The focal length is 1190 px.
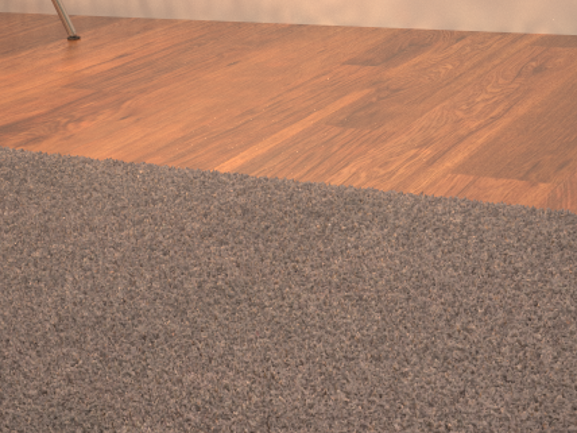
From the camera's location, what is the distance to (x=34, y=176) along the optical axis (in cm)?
138

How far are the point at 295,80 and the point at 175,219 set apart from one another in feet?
2.26

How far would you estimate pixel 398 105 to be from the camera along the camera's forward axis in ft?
5.47

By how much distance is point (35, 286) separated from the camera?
106 centimetres

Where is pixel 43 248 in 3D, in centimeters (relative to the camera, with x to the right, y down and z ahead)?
(-24, 3, 114)

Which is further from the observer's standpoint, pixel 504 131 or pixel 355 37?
pixel 355 37

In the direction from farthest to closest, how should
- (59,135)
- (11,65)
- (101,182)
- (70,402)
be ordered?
(11,65) > (59,135) > (101,182) > (70,402)

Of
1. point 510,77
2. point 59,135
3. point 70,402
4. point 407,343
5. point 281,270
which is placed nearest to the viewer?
point 70,402

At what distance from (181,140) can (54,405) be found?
0.75 m

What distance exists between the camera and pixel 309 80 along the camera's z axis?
6.05ft

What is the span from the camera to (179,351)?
914 millimetres

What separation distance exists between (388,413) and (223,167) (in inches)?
26.2

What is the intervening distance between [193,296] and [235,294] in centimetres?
4

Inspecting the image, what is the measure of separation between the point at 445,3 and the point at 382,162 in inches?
31.3

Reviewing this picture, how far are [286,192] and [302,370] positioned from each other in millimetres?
407

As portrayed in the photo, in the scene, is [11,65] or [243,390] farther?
[11,65]

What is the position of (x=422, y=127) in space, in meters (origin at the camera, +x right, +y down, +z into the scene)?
(0.17, -0.12, 1.56)

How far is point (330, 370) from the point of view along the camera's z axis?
875 millimetres

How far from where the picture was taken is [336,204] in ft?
4.00

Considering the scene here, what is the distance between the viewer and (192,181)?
132 cm

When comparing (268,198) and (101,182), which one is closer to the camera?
(268,198)

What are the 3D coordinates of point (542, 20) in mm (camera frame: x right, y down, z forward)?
(435, -335, 2059)

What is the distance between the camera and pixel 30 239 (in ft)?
3.85
